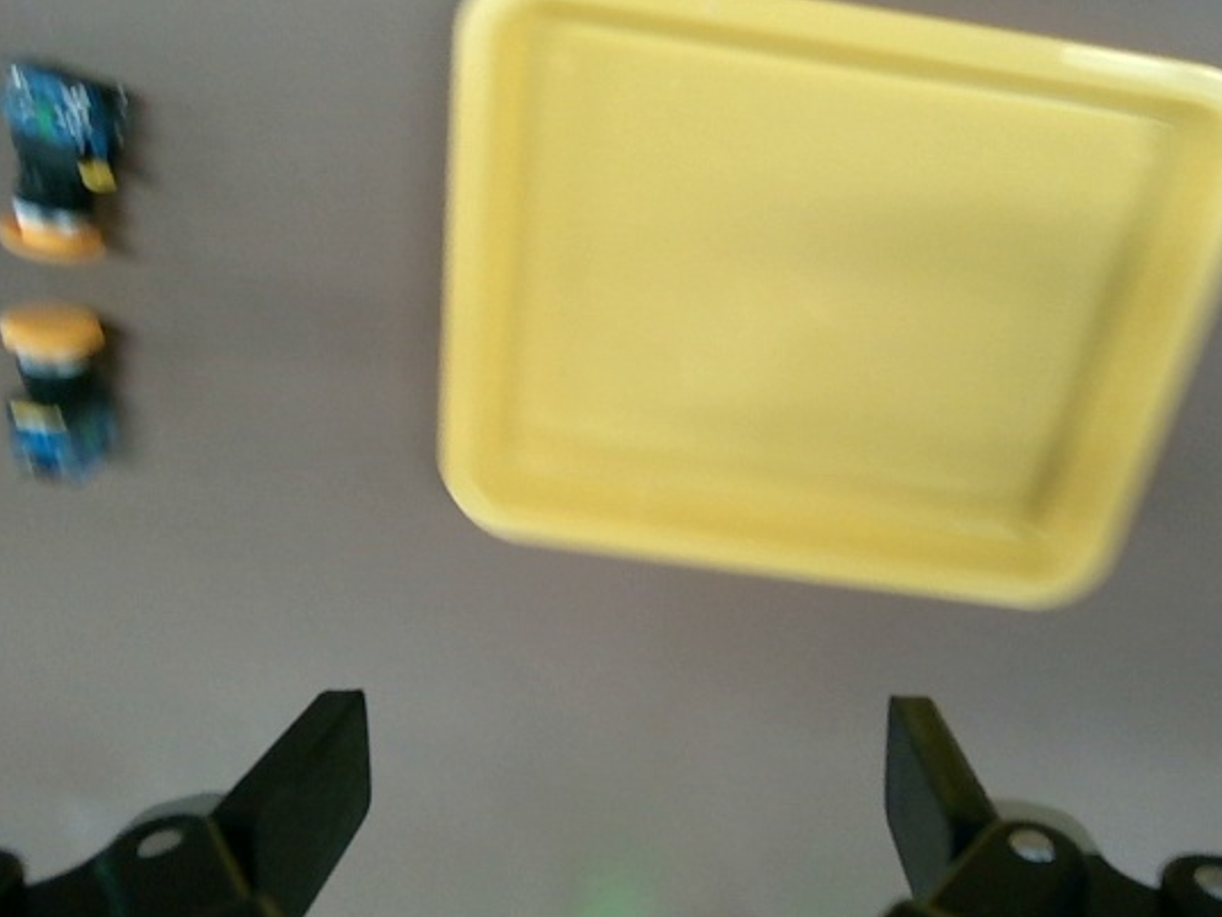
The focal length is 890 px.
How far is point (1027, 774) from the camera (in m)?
0.537
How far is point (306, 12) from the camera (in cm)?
37.5
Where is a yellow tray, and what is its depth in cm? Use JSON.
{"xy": [835, 290], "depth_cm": 41.8}
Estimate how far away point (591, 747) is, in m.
0.537
